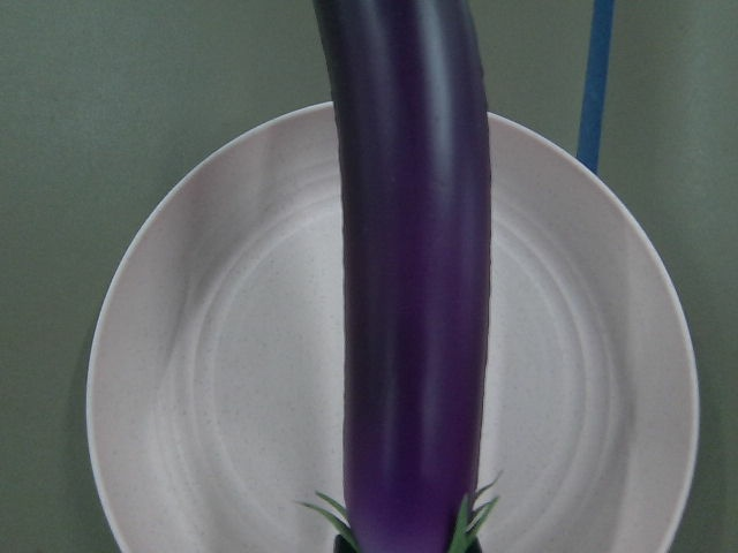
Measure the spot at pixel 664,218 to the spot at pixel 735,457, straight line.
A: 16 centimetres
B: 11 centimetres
B
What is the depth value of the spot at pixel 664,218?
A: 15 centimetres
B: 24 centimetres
B
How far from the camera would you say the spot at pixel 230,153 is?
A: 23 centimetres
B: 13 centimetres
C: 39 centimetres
A
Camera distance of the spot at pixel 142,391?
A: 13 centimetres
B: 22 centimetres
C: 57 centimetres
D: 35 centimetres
B
